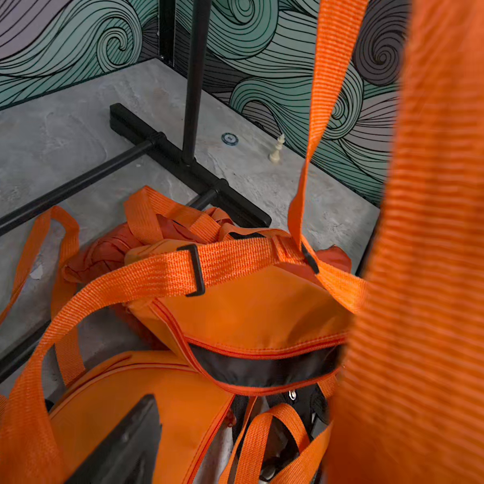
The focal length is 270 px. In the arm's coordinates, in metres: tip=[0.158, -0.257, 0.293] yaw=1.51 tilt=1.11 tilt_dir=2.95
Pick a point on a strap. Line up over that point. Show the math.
Strap: pixel (73, 367)
Going straight down, the gripper lands at: (199, 435)
Gap right in the picture: about -0.145 m
Gap up in the picture: about 0.064 m
Picture right, in the arm's axes = (cos(yaw), sin(yaw)) = (cos(1.51), sin(1.51)) = (0.061, 0.998)
Picture up, in the arm's axes = (-sin(yaw), cos(yaw)) = (-0.998, 0.061)
Move = gap right * picture right + gap up * picture up = -0.145 * (0.061, 0.998) + 0.064 * (-0.998, 0.061) = (-0.073, -0.141) m
Goal = tip + move = (0.158, -0.257) + (-0.073, -0.141) = (0.085, -0.398) m
Length of the move = sqrt((-0.073)^2 + (-0.141)^2) = 0.159 m
Lined up already (within 0.02 m)? 0.159 >= 0.02, so no
